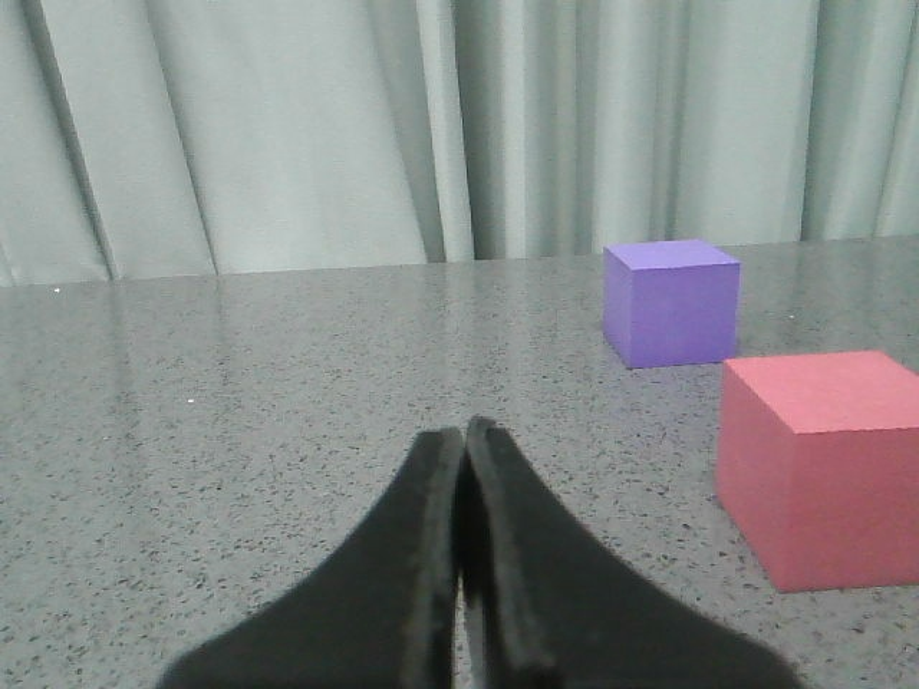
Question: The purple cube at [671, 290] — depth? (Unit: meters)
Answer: 0.392

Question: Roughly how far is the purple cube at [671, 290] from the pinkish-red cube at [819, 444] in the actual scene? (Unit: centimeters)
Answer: 18.5

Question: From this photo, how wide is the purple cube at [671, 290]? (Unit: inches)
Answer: 3.1

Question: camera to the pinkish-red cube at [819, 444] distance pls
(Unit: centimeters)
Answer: 21.5

